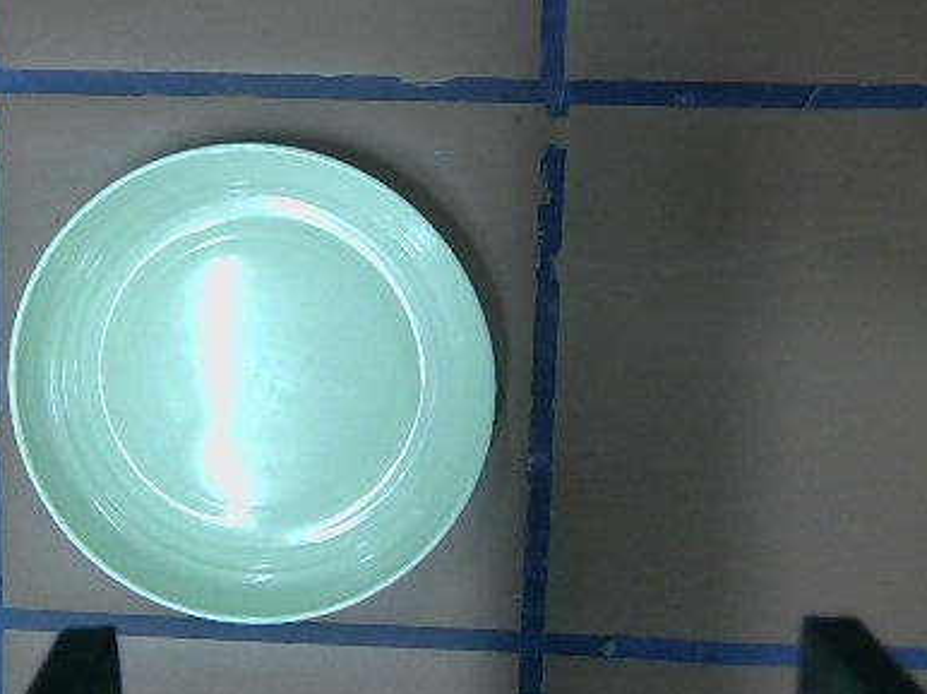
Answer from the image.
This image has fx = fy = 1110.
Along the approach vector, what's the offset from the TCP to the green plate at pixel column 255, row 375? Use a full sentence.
Along the tool axis, the green plate at pixel column 255, row 375 sits beyond the tool tip by 0.317 m.
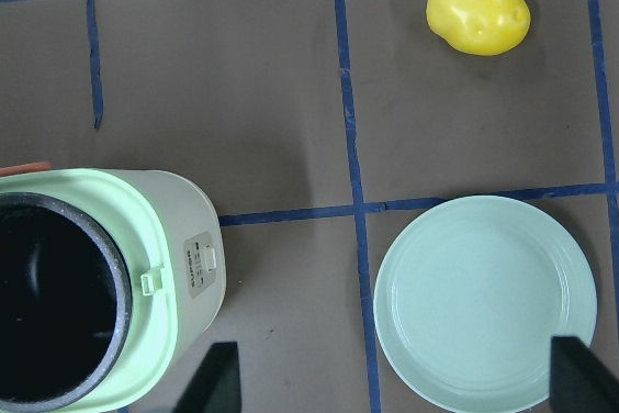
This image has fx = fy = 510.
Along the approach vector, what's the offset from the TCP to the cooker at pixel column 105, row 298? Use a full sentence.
Along the tool axis, the cooker at pixel column 105, row 298 sits beyond the tool tip by 0.275 m.
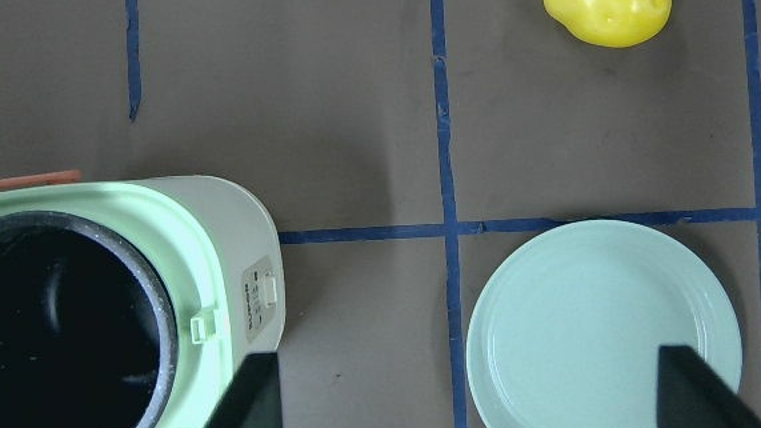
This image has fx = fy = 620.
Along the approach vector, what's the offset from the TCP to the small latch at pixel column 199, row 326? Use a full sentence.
Along the tool axis, the small latch at pixel column 199, row 326 sits beyond the tool tip by 0.145 m.
